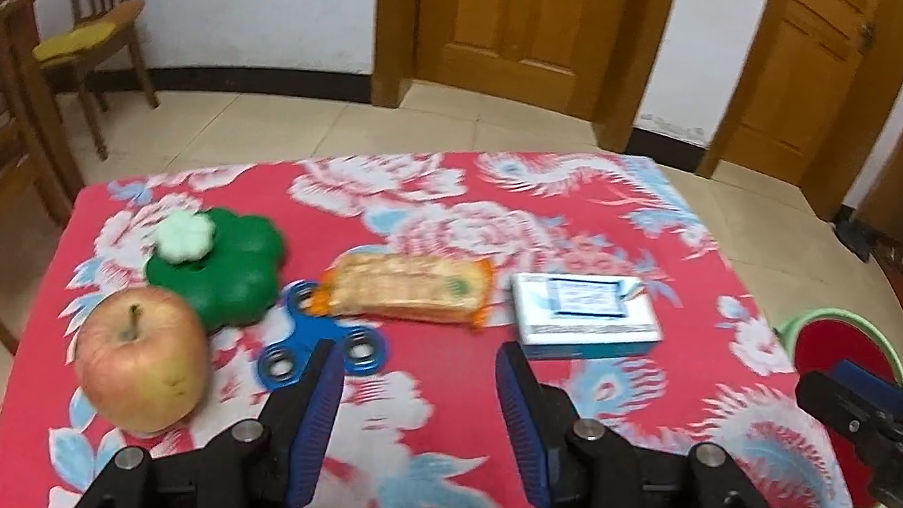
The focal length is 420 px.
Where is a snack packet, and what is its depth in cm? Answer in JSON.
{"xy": [393, 286], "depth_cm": 23.2}
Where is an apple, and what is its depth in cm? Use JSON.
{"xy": [143, 347], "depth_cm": 14.7}
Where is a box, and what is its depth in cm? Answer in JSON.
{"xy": [567, 316], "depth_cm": 22.4}
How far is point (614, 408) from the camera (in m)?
0.204
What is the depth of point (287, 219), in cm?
29.1
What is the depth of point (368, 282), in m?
0.233
